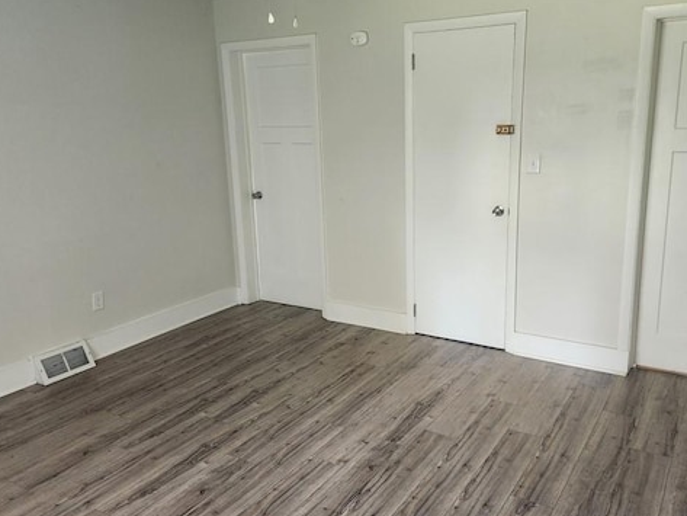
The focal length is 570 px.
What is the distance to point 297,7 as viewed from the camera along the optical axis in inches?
165

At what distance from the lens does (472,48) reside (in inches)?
141

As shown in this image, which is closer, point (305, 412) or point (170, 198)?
point (305, 412)

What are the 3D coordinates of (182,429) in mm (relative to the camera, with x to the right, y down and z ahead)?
(-853, 910, 3114)

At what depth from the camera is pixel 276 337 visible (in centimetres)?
431

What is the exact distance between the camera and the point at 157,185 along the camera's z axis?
435 centimetres

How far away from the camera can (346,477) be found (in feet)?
8.66

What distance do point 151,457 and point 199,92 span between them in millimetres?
2864

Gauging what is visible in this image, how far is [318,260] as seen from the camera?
4.76m

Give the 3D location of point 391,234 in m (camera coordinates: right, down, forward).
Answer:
(0.36, -0.17, 4.20)

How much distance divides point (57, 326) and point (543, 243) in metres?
3.18

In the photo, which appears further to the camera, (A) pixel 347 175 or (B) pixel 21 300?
(A) pixel 347 175

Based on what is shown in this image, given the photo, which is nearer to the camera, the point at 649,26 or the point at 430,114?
the point at 649,26

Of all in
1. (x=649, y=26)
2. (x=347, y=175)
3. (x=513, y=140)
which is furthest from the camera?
(x=347, y=175)

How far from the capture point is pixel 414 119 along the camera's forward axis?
153 inches

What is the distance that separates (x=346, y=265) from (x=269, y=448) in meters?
1.86

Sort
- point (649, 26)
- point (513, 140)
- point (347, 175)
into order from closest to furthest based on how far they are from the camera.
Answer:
point (649, 26), point (513, 140), point (347, 175)

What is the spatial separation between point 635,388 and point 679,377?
0.35 m

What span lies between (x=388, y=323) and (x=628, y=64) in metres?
2.37

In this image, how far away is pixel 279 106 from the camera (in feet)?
15.4

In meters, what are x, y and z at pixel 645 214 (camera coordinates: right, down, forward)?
(1.79, -0.26, 3.29)

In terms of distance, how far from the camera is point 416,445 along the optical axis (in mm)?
2865

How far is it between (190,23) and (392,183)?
2.02 m
